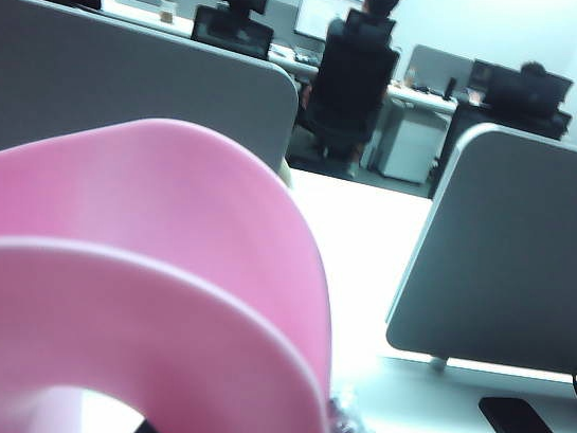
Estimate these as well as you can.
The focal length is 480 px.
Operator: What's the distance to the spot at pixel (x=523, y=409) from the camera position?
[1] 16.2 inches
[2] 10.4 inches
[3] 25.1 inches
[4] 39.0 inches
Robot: 3
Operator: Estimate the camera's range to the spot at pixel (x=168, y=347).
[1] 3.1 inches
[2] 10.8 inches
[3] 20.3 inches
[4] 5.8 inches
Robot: 1
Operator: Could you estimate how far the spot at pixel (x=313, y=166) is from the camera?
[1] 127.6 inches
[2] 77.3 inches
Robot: 1
